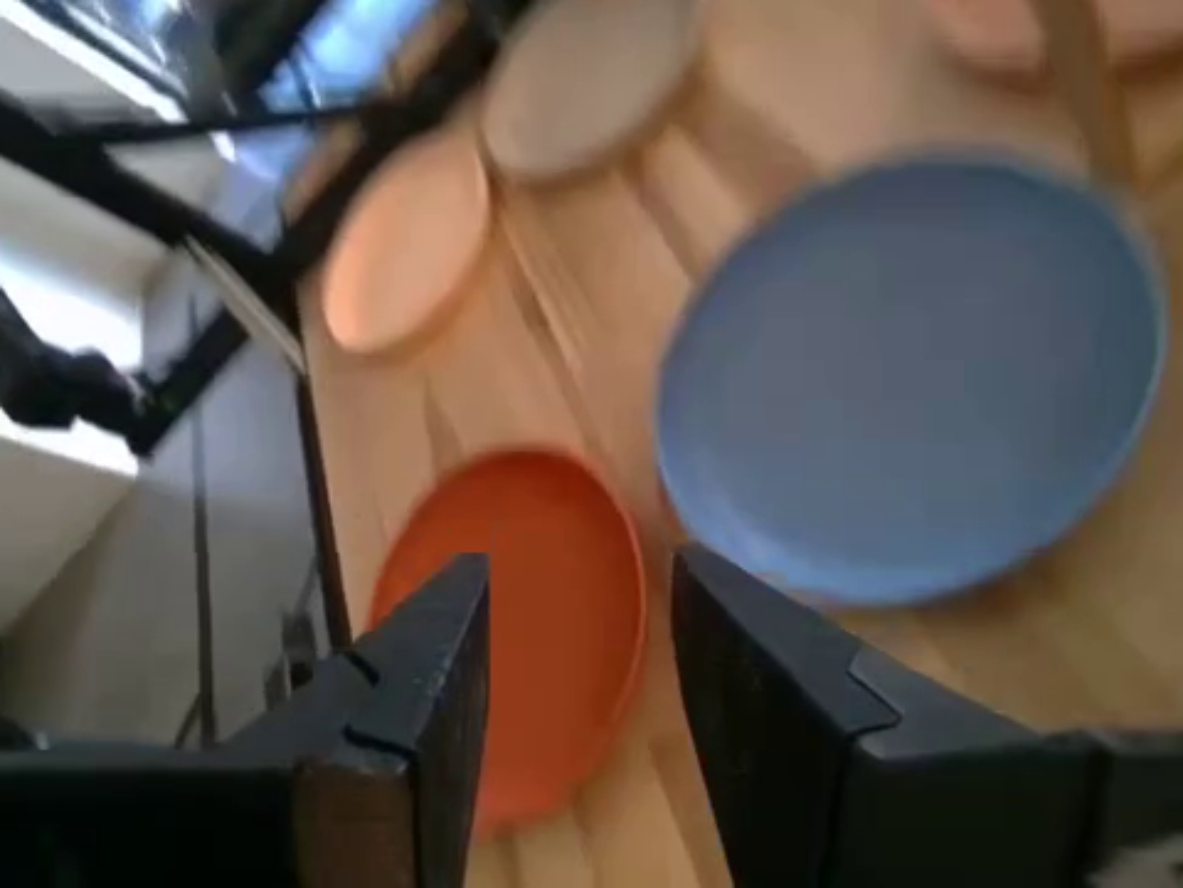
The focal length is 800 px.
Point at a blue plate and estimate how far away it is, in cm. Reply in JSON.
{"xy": [908, 373], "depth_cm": 34.1}
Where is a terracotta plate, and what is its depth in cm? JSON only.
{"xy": [528, 617], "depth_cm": 43.5}
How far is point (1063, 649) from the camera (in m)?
0.275
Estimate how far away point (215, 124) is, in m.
0.655
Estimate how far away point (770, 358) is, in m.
0.381
